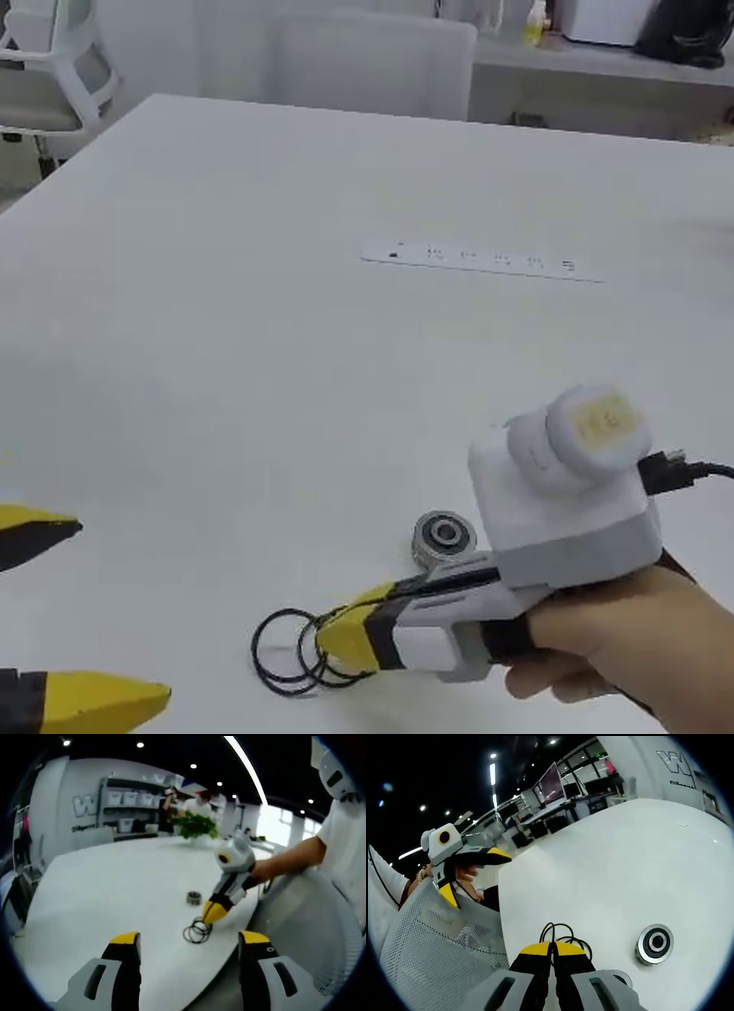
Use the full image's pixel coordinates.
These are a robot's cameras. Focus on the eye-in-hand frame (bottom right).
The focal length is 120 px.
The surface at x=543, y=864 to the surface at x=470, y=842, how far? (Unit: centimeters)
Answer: 573.1 centimeters
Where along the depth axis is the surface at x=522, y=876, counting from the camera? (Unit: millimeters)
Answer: Somewhere near 325 millimeters.
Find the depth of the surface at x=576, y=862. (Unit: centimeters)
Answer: The surface at x=576, y=862 sits about 26.4 centimeters away.
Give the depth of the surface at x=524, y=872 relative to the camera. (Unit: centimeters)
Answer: Close to 33.6 centimeters.
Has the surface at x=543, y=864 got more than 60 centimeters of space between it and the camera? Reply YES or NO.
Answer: NO
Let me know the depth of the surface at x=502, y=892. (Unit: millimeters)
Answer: Close to 307 millimeters.
